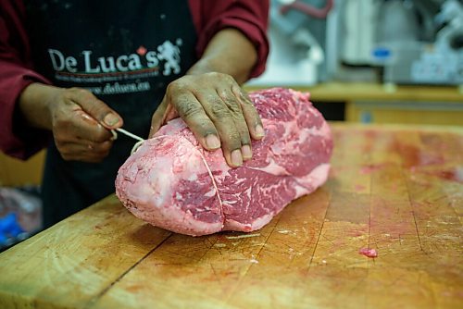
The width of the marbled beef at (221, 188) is 185 mm.
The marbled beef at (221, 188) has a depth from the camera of 987 mm.
